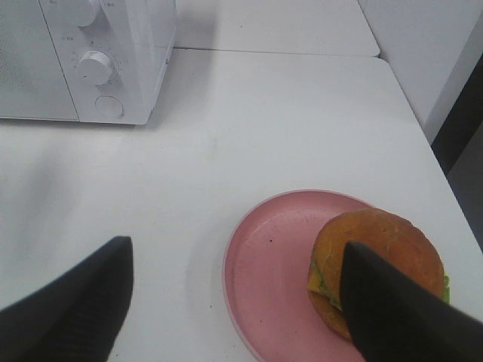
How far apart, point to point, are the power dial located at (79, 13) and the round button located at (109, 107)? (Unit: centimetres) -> About 13 centimetres apart.
